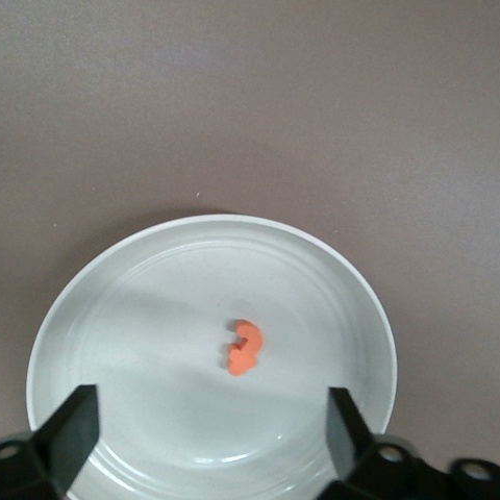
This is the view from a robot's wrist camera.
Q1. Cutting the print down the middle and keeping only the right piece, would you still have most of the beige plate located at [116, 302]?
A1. No

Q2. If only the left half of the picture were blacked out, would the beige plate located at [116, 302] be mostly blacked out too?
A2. Yes

